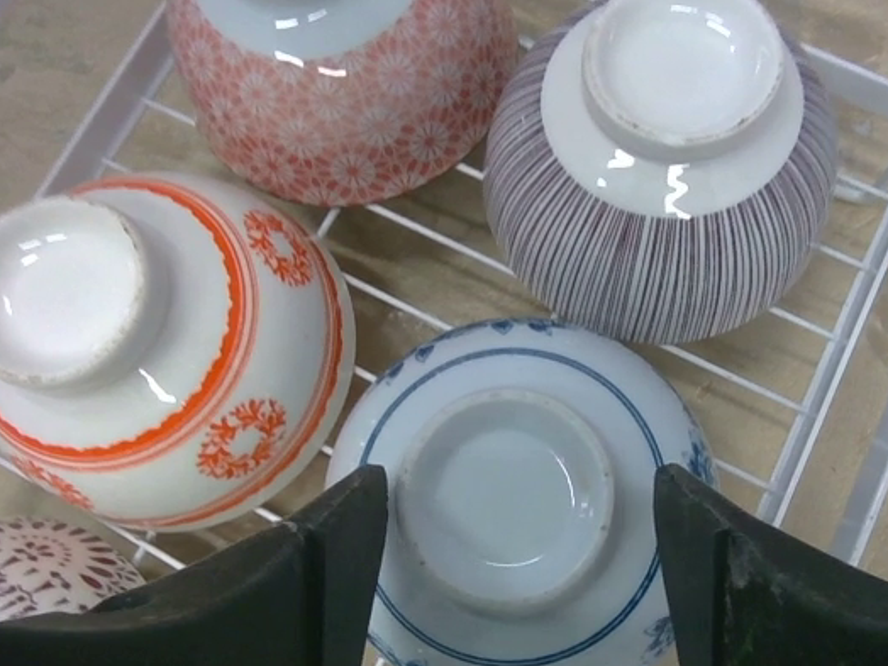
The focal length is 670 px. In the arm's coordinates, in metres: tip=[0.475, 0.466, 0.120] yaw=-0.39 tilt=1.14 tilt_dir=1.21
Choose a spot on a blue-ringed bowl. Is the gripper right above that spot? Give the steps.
Blue-ringed bowl: pixel (514, 504)
Going straight down, the gripper lands at: (519, 480)
Offset right in the picture ~ -0.001 m
Offset up in the picture ~ -0.006 m
Picture right, in the arm's axes = (cos(yaw), sin(yaw)) = (cos(-0.39), sin(-0.39)) = (0.925, -0.380)
Picture up, in the arm's axes = (-sin(yaw), cos(yaw)) = (0.380, 0.925)
Move = offset right * picture right + offset up * picture up = -0.001 * (0.925, -0.380) + (-0.006) * (0.380, 0.925) = (-0.003, -0.005) m
Target = tip + move = (0.475, 0.466) + (-0.003, -0.005) = (0.472, 0.461) m
Distance to move = sqrt((-0.003)**2 + (-0.005)**2) = 0.006 m
Lined up (within 0.02 m)? 0.006 < 0.02, so yes
